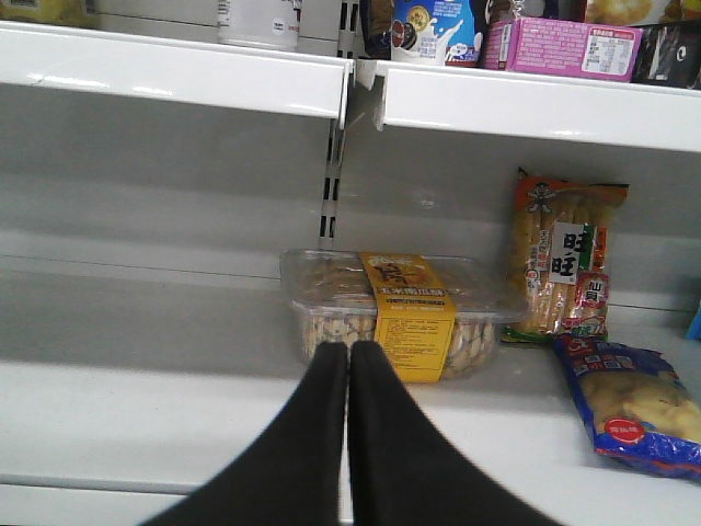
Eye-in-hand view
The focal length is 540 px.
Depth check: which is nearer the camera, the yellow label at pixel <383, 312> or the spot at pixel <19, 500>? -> The spot at pixel <19, 500>
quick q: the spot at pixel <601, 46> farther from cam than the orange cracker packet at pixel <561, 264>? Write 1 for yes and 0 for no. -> 0
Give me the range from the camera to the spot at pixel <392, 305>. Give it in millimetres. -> 510 mm
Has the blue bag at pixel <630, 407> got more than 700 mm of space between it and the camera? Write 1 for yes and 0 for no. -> 0
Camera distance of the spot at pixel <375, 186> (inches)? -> 27.0 in
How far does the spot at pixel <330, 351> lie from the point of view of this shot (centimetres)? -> 11.1 cm
